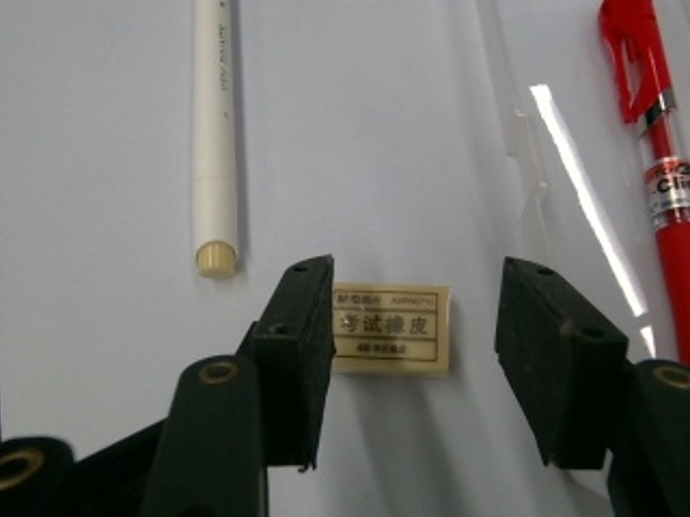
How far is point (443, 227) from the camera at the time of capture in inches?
5.45

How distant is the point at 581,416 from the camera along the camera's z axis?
0.222ft

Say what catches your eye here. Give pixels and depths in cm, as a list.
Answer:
- red plastic click pen [673, 188]: 12.1 cm
- long white cylindrical pen [216, 134]: 14.8 cm

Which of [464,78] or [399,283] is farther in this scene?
[464,78]

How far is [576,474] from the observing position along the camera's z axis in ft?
0.369

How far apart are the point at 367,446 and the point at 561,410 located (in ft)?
0.217

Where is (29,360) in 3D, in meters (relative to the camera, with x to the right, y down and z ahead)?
(-0.094, 0.030, 0.143)

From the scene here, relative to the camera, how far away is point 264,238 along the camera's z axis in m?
0.146

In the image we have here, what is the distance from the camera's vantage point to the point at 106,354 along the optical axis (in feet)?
0.462

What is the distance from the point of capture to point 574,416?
0.222 ft

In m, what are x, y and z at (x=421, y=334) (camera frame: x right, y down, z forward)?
(0.020, 0.019, 0.118)

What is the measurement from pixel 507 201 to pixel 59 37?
17.9 cm

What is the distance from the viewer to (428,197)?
0.142 metres

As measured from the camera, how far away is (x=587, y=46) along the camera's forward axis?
153mm

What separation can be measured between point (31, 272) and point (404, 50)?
0.143 meters

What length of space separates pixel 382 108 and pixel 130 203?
0.089 m
